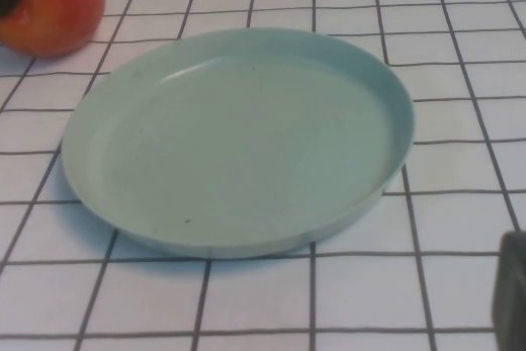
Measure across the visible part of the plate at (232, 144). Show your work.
Physical span ~ 18.7 cm
Edges: (61, 151), (412, 136)
Apparent span = sqrt((412 - 61)**2 + (151 - 136)**2) = 351 px
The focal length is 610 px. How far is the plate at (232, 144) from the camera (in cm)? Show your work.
Distance from the camera = focal length * physical span / apparent span = 610 * 18.7 / 351 = 32.5 cm
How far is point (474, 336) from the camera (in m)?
0.252
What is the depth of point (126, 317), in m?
0.269
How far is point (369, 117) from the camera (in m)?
0.360
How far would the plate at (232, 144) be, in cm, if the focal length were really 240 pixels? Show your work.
Distance from the camera = focal length * physical span / apparent span = 240 * 18.7 / 351 = 12.8 cm
